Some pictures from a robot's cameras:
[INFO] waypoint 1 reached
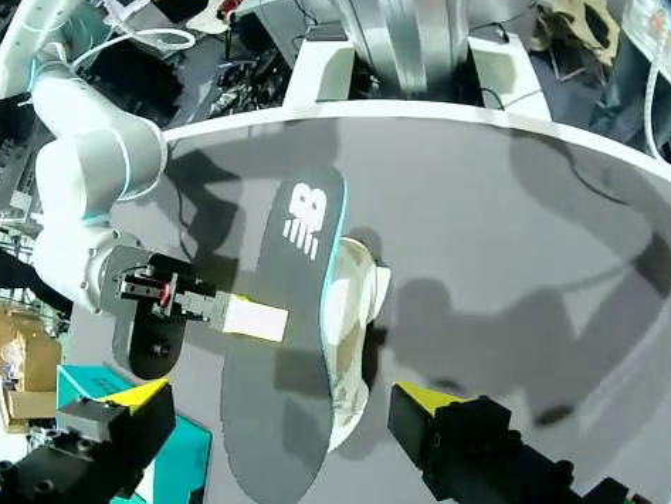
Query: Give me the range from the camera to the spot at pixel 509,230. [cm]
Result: ~39.1 cm.
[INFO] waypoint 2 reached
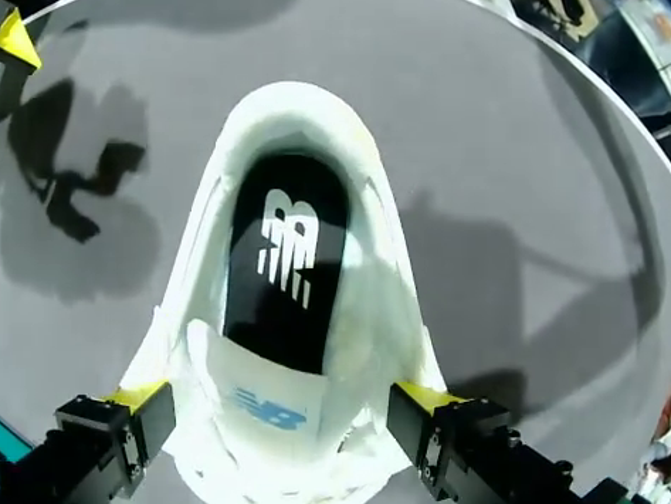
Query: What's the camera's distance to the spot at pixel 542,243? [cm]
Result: ~21.8 cm.
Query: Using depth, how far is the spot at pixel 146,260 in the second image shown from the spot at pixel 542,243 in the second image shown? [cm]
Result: ~31.9 cm.
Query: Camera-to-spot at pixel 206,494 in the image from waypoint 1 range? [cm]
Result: ~38.6 cm.
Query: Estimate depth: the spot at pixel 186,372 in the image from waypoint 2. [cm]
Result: ~10.2 cm.
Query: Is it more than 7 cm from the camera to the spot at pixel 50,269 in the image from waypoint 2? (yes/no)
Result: Yes.
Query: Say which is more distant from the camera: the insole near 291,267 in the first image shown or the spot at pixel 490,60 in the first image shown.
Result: The spot at pixel 490,60 in the first image shown.
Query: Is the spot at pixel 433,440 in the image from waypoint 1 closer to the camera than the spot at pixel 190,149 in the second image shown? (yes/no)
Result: Yes.
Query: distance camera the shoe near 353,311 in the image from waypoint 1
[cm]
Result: ~31.9 cm.
